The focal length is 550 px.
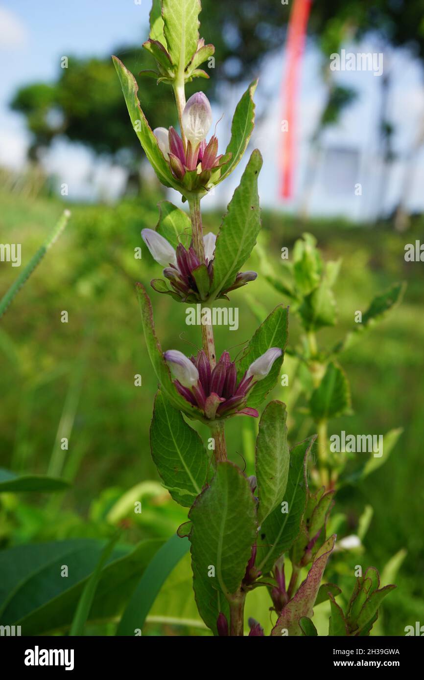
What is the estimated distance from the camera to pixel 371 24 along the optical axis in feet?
25.0

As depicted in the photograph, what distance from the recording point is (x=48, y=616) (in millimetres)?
352

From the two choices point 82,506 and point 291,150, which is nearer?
point 82,506

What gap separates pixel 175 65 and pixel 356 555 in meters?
0.36

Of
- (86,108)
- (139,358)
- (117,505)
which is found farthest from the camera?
(86,108)

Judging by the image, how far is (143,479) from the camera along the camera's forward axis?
1.26 metres

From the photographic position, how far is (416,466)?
4.36 feet

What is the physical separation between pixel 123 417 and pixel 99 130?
44.2 feet

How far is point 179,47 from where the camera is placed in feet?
0.78

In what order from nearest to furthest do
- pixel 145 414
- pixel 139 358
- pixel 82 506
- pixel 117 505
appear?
1. pixel 117 505
2. pixel 82 506
3. pixel 145 414
4. pixel 139 358

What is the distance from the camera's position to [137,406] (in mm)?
1709

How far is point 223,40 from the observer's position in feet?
23.0

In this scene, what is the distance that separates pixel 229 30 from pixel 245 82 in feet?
5.69

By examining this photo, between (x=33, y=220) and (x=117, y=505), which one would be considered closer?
(x=117, y=505)

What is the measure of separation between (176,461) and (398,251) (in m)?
4.68

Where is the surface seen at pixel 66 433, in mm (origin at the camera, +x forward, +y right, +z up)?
(1220, -320, -205)

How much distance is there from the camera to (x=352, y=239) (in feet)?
22.3

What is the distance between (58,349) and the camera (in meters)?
1.99

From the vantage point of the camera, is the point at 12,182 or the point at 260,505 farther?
the point at 12,182

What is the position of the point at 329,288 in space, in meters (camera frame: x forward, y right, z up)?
(0.40, 0.08, 0.04)

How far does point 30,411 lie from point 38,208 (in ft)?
13.1

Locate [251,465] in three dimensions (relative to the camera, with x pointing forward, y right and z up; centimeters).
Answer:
(40, 3, -9)
